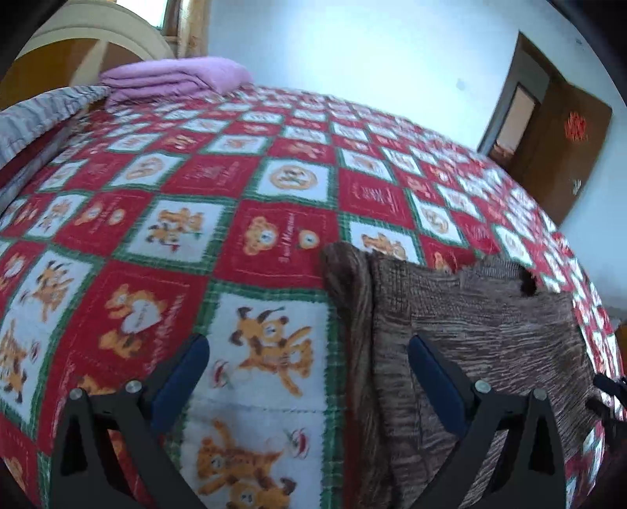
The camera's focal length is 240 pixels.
the brown knitted garment @ (470, 333) depth from viewpoint - 6 inches
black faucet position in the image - not in this picture
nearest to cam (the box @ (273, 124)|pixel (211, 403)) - can't see any box
depth of pixel (348, 410) - 5 inches
